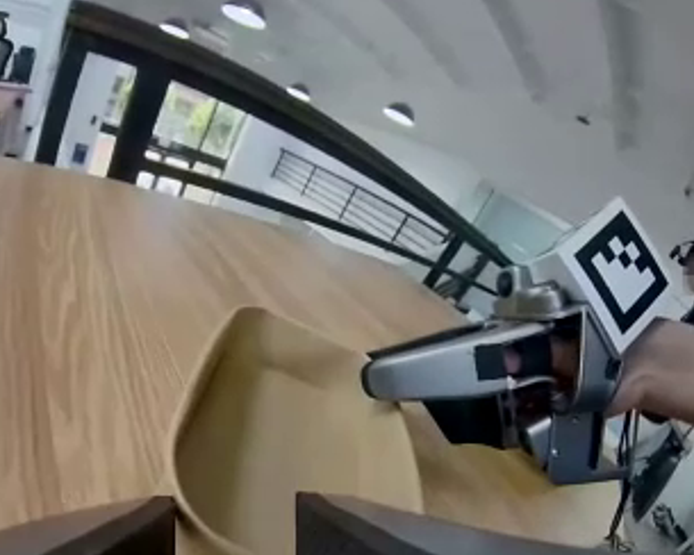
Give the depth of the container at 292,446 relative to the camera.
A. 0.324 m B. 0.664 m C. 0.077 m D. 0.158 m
D

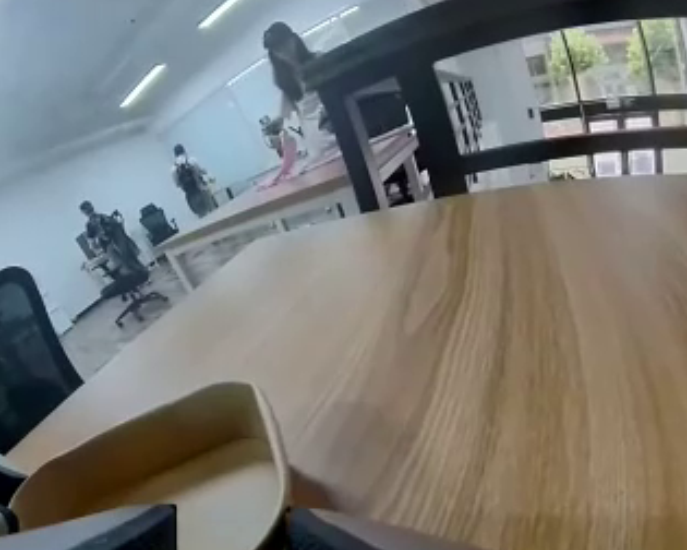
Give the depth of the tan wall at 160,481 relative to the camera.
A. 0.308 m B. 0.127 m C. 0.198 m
B

